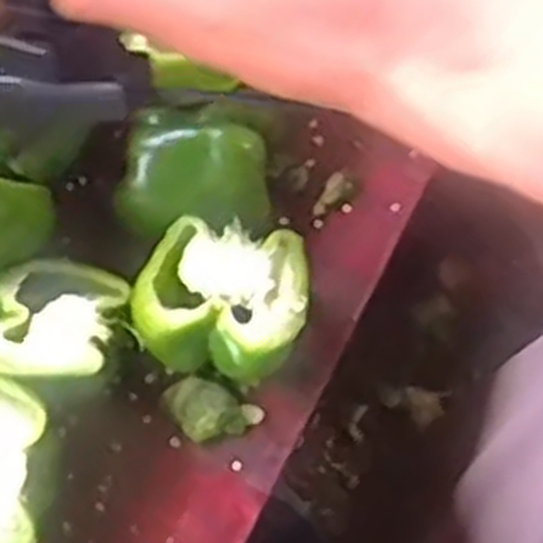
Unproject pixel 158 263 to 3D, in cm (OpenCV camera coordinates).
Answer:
(-5.6, -0.3, 52.9)

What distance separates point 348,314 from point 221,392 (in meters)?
0.081

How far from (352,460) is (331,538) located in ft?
0.225

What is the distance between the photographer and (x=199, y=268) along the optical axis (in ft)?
1.725

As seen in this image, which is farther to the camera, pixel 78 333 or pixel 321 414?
pixel 321 414

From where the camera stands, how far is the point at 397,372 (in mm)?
903

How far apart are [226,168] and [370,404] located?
1.258ft

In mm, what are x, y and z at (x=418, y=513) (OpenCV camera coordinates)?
(122, 200, 879)

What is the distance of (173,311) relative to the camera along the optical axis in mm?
509

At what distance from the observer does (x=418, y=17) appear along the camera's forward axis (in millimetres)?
347

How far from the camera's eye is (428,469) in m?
0.885

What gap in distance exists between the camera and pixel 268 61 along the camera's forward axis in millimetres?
388

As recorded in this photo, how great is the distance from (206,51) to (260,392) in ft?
0.635

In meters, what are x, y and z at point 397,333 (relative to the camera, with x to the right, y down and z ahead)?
(0.106, 0.053, 0.904)

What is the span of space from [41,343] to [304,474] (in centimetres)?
42.7

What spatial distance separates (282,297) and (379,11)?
19.3 cm

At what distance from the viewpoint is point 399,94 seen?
0.363 meters

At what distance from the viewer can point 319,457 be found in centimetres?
88.8

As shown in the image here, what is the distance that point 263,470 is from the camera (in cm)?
52.1
